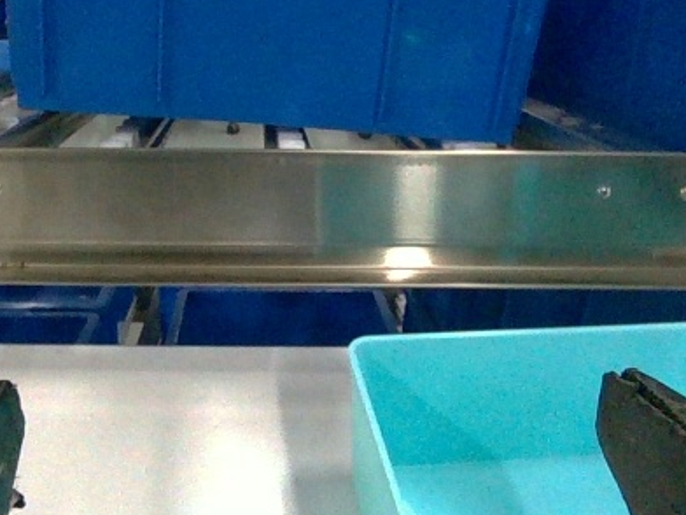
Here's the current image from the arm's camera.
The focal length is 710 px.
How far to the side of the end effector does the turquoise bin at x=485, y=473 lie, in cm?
Right: 13.9 centimetres.
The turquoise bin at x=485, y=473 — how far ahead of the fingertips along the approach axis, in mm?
230 millimetres.
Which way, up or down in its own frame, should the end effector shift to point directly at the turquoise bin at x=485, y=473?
Down.
